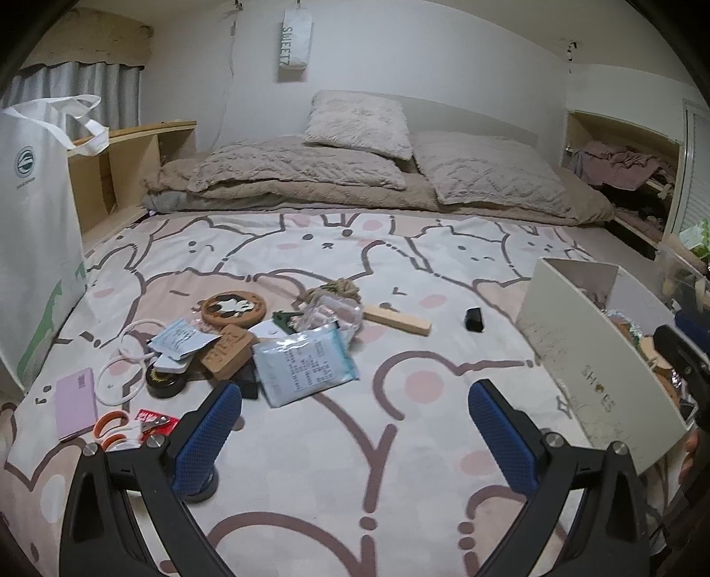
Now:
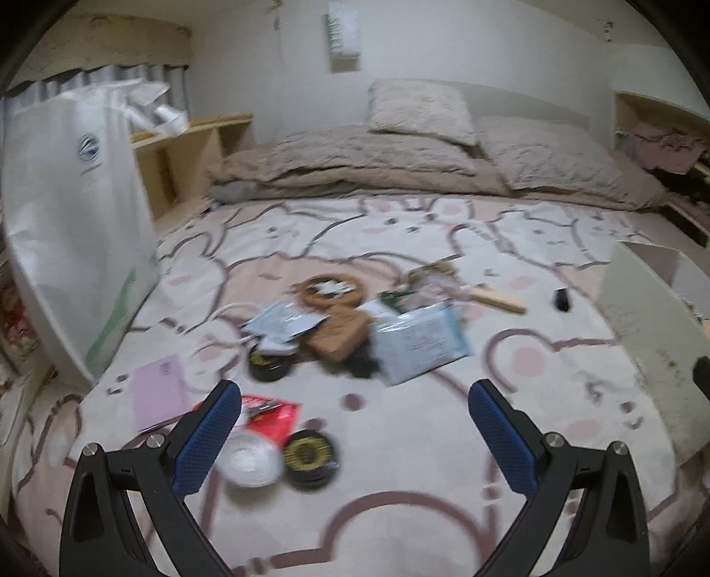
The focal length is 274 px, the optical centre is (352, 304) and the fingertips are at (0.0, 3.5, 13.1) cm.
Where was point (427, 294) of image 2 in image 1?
[319, 314]
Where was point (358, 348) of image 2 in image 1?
[241, 369]
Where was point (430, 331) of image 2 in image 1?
[314, 353]
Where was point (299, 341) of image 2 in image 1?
[190, 359]
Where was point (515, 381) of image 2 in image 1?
[403, 408]
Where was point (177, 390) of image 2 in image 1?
[91, 402]
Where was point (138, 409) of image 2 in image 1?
[59, 419]
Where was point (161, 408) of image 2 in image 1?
[77, 418]
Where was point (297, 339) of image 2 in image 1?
[189, 358]
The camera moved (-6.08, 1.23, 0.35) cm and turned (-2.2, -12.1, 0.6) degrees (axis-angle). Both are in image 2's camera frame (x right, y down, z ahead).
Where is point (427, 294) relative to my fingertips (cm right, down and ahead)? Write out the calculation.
Match in image 1: (319, 314)
Lens distortion: small
Corrected for the turn = (319, 314) rotated by (2.2, 12.1, -0.6) degrees = (377, 303)
Shift in x = 377 − 427 = -50 px
Pixels from centre = 377 − 352 = 25 px
Depth = (focal length × move right − pixels from centre × move ahead) ÷ shift = (274 × (-6.08) − 25 × 0.35) ÷ (-50) = (-1665.92 − 8.75) ÷ (-50) = -1674.67 ÷ (-50) = 33.5 cm
Right of the camera ≈ 9.4 cm
Down from the camera ≈ -1.4 cm
From the fingertips = (right, down, depth) − fingertips = (9.4, -1.4, 33.5) − (0.0, 3.5, 13.1) = (9.4, -4.9, 20.4) cm
Between the fingers? no
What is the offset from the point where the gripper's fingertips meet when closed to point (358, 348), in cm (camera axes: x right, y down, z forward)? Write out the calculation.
Match in image 1: (241, 369)
Lens distortion: too large to triangulate
Depth ≈ 27.4 cm
Right of the camera = (x − centre x) × depth ÷ focal length = (358 − 352) × 27.4 ÷ 274 = 0.6 cm
Down from the camera = (y − centre y) × depth ÷ focal length = (348 − 304) × 27.4 ÷ 274 = 4.4 cm
From the fingertips = (right, down, depth) − fingertips = (0.6, 4.4, 27.4) − (0.0, 3.5, 13.1) = (0.6, 0.9, 14.3) cm
Between the fingers? no
